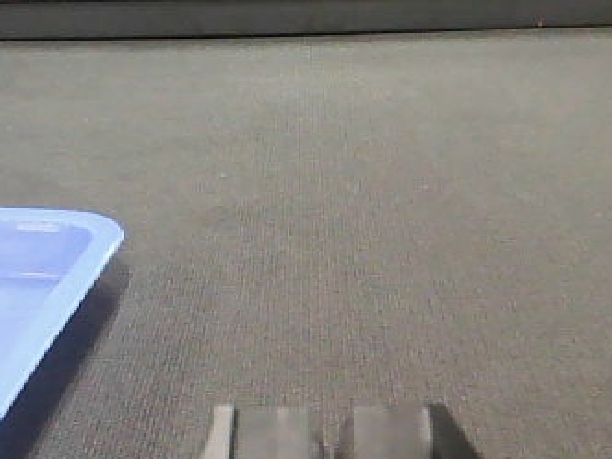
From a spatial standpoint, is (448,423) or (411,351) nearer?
(448,423)

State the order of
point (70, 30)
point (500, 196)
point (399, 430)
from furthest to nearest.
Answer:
1. point (70, 30)
2. point (500, 196)
3. point (399, 430)

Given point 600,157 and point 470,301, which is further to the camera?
point 600,157

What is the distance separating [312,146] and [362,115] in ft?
0.26

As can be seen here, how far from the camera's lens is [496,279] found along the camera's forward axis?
466 mm

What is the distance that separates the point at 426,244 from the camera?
51.1cm

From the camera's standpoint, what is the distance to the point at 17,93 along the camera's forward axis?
811 mm

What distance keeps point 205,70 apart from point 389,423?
783 millimetres

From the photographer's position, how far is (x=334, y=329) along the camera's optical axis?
42.5 centimetres

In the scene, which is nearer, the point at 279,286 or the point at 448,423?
the point at 448,423

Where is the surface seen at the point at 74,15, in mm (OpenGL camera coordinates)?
(-240, 222, -952)

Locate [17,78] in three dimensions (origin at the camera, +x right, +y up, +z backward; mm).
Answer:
(-267, 141, -854)

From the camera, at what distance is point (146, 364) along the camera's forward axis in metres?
0.41

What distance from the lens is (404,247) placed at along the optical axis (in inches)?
19.94

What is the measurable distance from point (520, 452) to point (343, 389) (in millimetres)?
76

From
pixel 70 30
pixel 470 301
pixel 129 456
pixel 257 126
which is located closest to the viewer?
pixel 129 456

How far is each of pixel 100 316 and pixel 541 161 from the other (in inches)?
12.90

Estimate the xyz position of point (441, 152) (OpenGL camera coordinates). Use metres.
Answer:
(0.096, 0.055, -0.645)

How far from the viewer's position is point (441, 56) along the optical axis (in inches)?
34.93

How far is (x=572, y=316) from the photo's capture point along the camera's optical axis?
0.43 meters

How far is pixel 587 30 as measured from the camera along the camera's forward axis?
96.0 cm

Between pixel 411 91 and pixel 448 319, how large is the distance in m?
0.39

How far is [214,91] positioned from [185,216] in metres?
0.27
